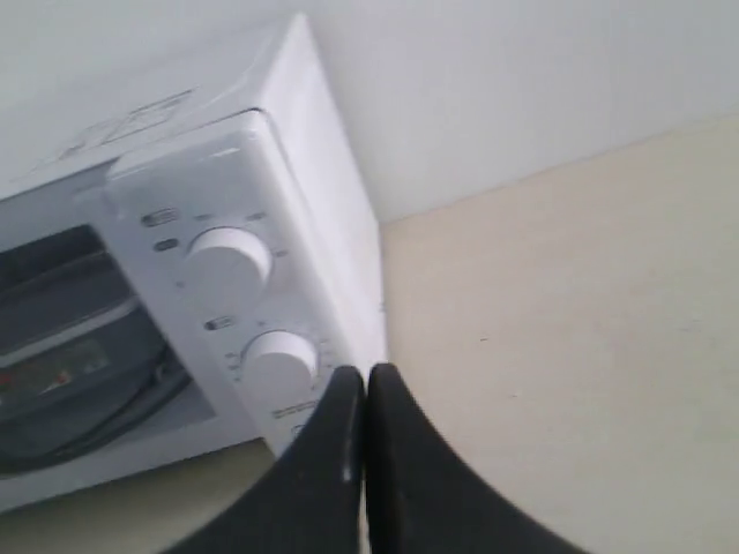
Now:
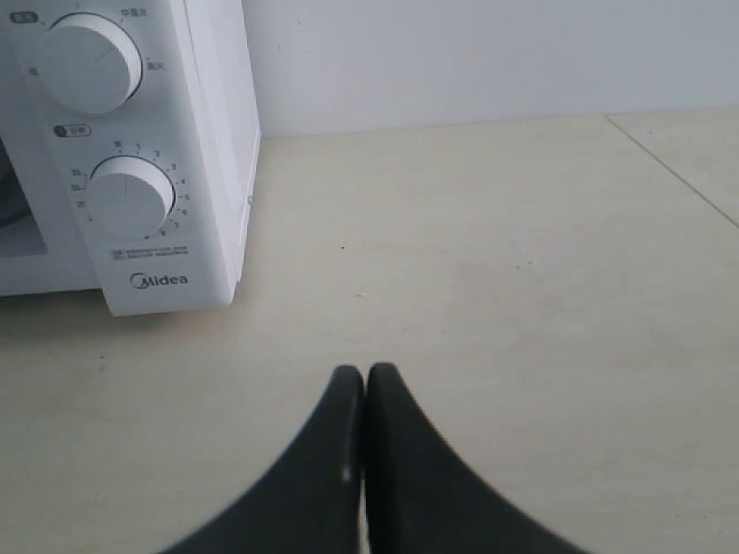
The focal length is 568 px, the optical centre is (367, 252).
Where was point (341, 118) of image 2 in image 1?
[445, 190]
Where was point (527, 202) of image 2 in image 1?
[669, 247]
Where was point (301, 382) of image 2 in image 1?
hidden
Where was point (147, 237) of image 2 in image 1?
[299, 397]
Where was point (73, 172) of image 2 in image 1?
[227, 356]
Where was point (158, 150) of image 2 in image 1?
[297, 320]
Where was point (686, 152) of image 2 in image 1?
out of view
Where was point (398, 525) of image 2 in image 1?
on the gripper
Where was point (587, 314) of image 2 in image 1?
out of view
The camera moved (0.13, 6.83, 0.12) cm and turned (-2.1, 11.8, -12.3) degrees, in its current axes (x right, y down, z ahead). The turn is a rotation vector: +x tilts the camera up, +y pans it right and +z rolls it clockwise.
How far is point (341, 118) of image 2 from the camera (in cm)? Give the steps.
Same point in image 1: (445, 190)
Lens distortion: small
Corrected for the turn = (445, 190) rotated by (2.1, -11.8, 12.3) degrees = (342, 175)
Parallax in y = 175 − 118 = 57 px
Pixels from centre = 175 − 252 = -77 px
Depth = (focal length × move down − pixels from centre × move ahead) / parallax = (568 × 6.83 − (-77) × 0.12) / 57 = (3879.44 − (-9.24)) / 57 = 3888.68 / 57 = 68.2 cm
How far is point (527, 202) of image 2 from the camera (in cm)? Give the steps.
Same point in image 1: (669, 247)
Lens distortion: small
Corrected for the turn = (669, 247) rotated by (2.1, -11.8, 12.3) degrees = (529, 275)
Parallax in y = 275 − 202 = 73 px
Pixels from centre = 275 − 252 = 23 px
Depth = (focal length × move down − pixels from centre × move ahead) / parallax = (568 × 6.83 − 23 × 0.12) / 73 = (3879.44 − 2.76) / 73 = 3876.68 / 73 = 53.1 cm
